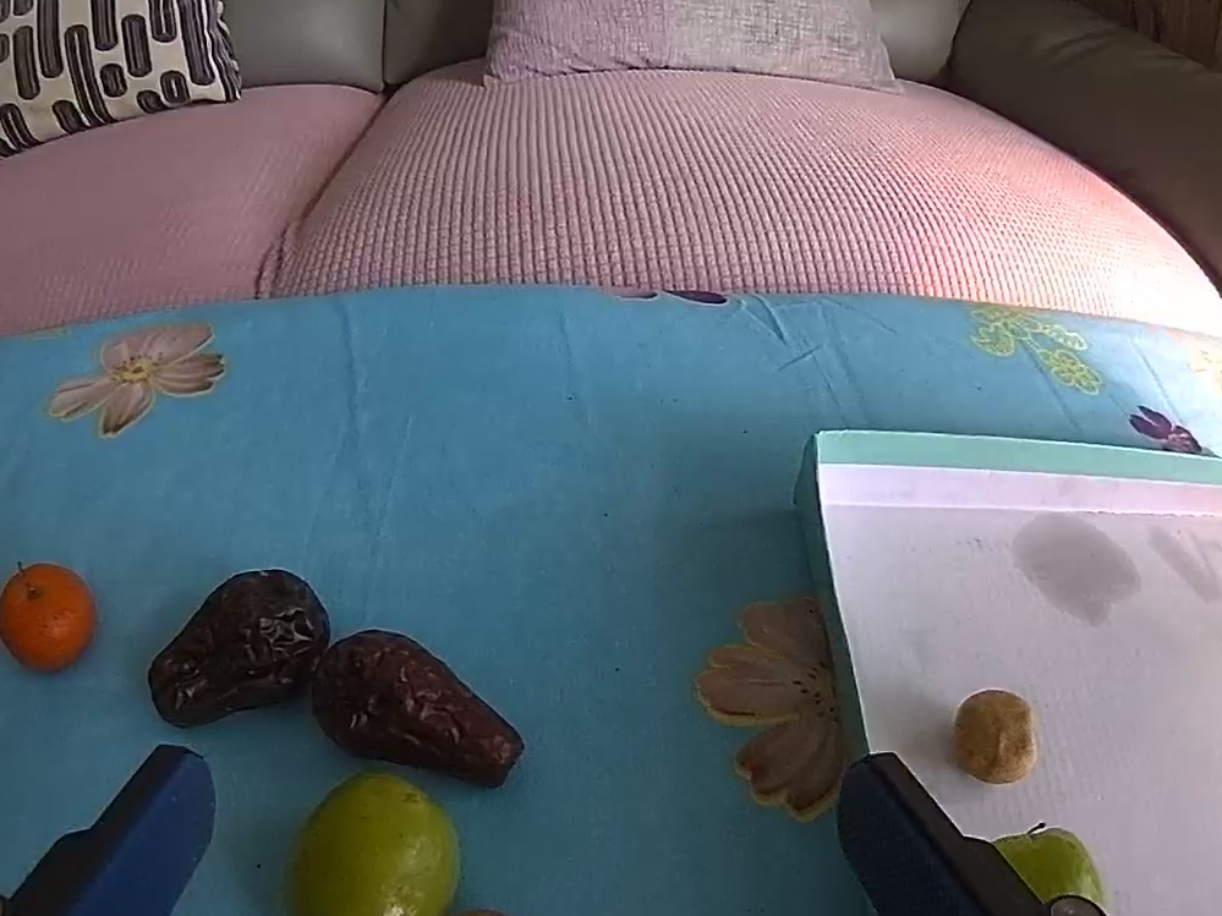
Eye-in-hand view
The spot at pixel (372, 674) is 2.3 centimeters above the table.
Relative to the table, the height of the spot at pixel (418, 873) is 2.3 centimeters.
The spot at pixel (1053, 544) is 0.0 centimeters above the table.
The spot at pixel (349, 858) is 2.8 centimeters above the table.
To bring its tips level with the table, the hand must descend 5.8 centimeters.
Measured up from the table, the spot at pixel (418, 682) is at 2.2 centimeters.
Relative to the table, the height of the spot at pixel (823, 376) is 0.0 centimeters.
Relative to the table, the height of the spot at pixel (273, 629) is 2.1 centimeters.
